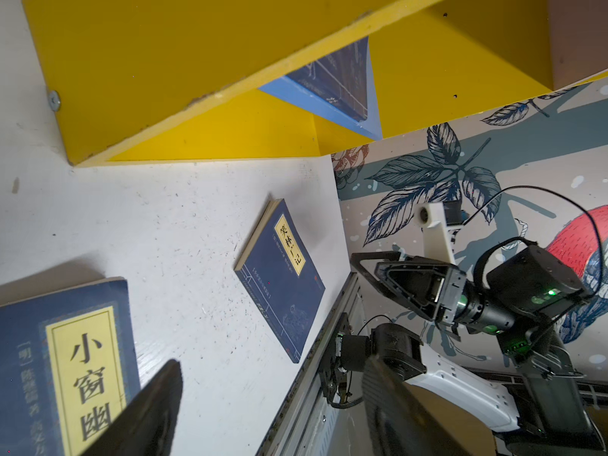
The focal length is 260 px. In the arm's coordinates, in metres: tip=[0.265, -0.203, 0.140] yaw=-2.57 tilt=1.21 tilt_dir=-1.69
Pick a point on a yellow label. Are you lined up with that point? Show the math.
Yellow label: at (81, 338)
Going straight down, the gripper lands at: (102, 353)
Offset right in the picture ≈ -0.011 m
Offset up in the picture ≈ 0.008 m
Picture right, in the arm's axes = (cos(yaw), sin(yaw)) = (cos(-2.57), sin(-2.57)) = (-0.841, -0.541)
Picture up, in the arm's axes = (-sin(yaw), cos(yaw)) = (0.541, -0.841)
Move = offset right · picture right + offset up · picture up = -0.011 · (-0.841, -0.541) + 0.008 · (0.541, -0.841) = (0.014, -0.001) m
New position = tip + move = (0.265, -0.203) + (0.014, -0.001) = (0.279, -0.204) m
Distance to move = √(0.014² + (-0.001)²) = 0.014 m
Lined up (within 0.02 m)? 0.014 < 0.02, so yes
